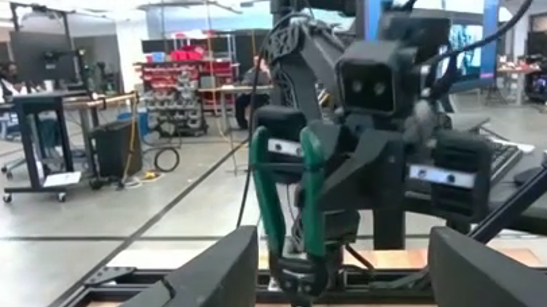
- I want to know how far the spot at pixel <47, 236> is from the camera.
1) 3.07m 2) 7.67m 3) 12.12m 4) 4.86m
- 1
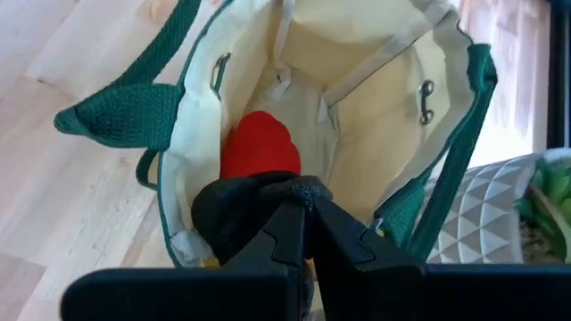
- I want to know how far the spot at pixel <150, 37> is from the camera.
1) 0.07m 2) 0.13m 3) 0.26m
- 3
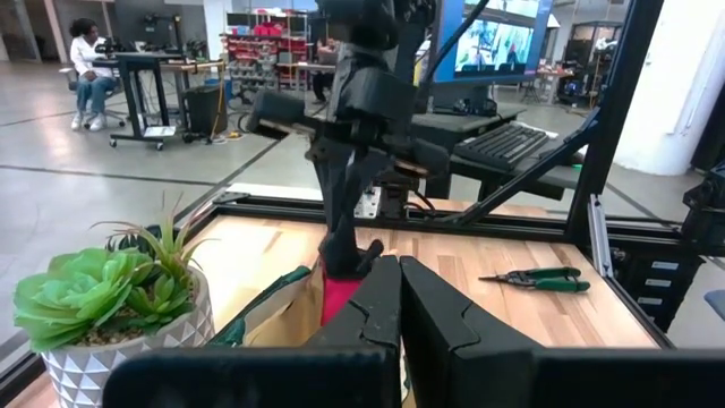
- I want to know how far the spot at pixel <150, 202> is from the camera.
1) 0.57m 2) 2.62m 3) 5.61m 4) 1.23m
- 2
